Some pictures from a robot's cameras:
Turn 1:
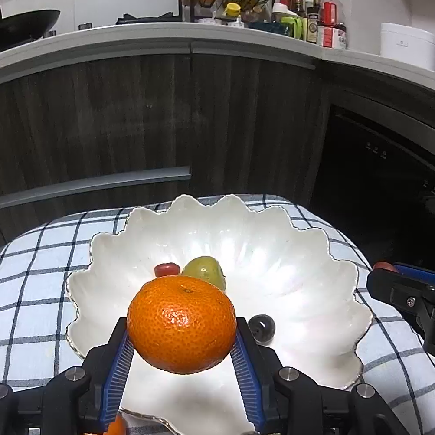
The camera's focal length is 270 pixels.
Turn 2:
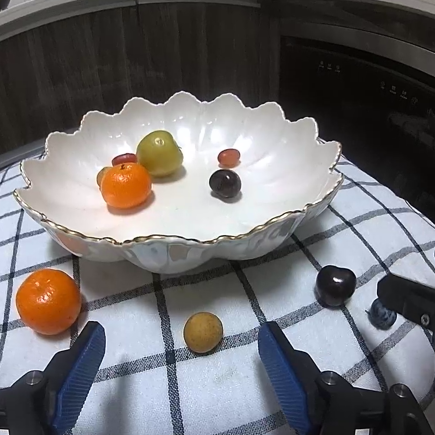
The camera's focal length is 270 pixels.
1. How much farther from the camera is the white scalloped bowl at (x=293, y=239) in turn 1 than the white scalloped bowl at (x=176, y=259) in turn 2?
0.170 m
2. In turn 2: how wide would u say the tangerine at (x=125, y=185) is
0.045 m
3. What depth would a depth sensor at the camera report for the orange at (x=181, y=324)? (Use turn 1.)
0.092 m
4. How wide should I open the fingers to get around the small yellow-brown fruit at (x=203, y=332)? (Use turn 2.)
0.022 m
